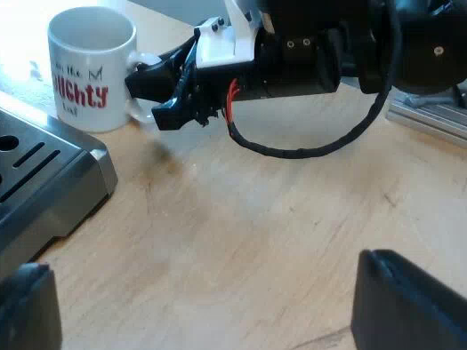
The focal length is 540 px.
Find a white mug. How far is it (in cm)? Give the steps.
Position in the image: (92, 39)
Edge pixels: (99, 7), (113, 128)
Size in the image = √((113 - 99)² + (128 - 7)²) = 122 px
Actual size ≈ 11.5 cm
Depth = focal length · actual size / size in the image = 540 · 11.5 / 122 = 50.9 cm
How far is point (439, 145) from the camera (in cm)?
56.5
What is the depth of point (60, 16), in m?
0.499
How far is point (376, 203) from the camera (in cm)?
49.9
